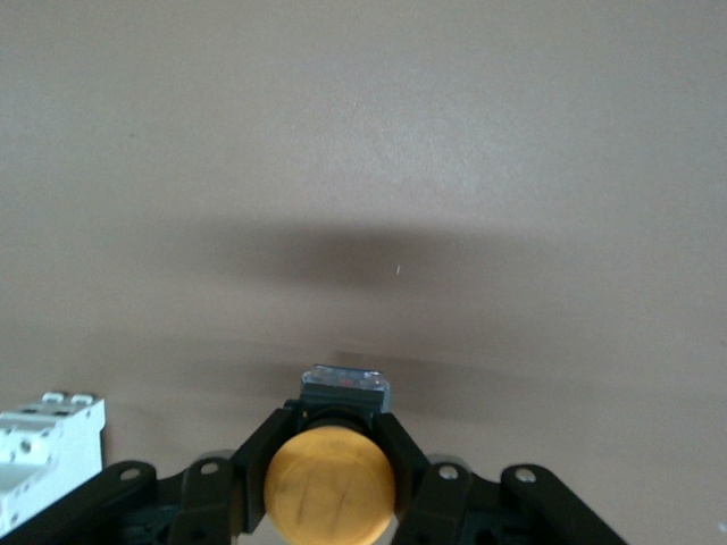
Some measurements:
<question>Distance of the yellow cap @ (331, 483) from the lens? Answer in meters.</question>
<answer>~0.12 m</answer>
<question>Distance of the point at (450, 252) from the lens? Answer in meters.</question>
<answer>~0.22 m</answer>
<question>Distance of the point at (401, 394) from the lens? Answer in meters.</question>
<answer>~0.24 m</answer>
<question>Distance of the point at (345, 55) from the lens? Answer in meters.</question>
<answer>~0.21 m</answer>
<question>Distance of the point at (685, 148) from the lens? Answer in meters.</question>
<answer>~0.21 m</answer>
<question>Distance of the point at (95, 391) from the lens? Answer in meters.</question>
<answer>~0.24 m</answer>
